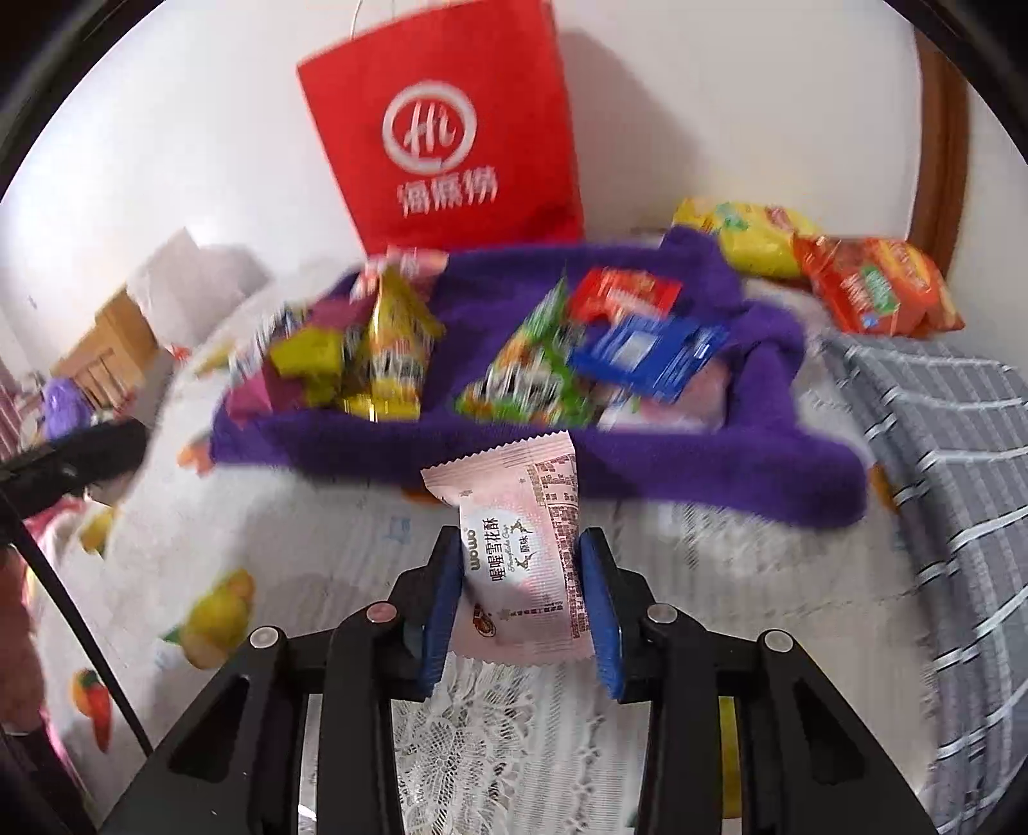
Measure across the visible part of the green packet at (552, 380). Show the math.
Physical span: about 5.2 cm
Edge pixels: (507, 341), (594, 417)
Span in pixels = sqrt((594 - 507)^2 + (417 - 341)^2) = 116 px
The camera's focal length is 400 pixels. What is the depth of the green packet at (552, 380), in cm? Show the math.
Depth = focal length * physical span / span in pixels = 400 * 5.2 / 116 = 17.9 cm
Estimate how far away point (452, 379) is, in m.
0.239
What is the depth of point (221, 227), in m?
0.452
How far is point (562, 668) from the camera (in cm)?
12.3
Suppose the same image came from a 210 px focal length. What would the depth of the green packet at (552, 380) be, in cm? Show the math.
Depth = focal length * physical span / span in pixels = 210 * 5.2 / 116 = 9.4 cm
